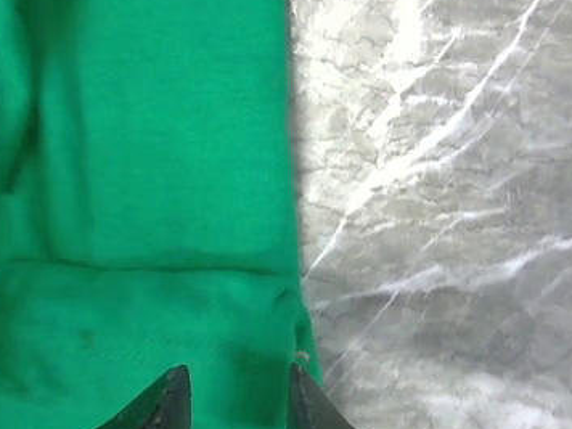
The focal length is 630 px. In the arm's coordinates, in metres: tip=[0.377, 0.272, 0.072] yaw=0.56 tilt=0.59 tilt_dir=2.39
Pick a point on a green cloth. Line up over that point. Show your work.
Green cloth: at (12, 185)
Spot straight below the gripper: (254, 349)
Gap right in the image ≈ -0.076 m
Gap up in the image ≈ 0.041 m
Image right, in the arm's axes = (cos(yaw), sin(yaw)) = (cos(0.56), sin(0.56)) = (0.847, 0.531)
Image up, in the arm's axes = (-sin(yaw), cos(yaw)) = (-0.531, 0.847)
Move = gap right · image right + gap up · image up = -0.076 · (0.847, 0.531) + 0.041 · (-0.531, 0.847) = (-0.086, -0.006) m
Goal = tip + move = (0.377, 0.272) + (-0.086, -0.006) = (0.291, 0.266) m
Distance to move = √((-0.086)² + (-0.006)²) = 0.086 m
Lined up to begin with (within 0.02 m)? 0.086 ≥ 0.02, so no
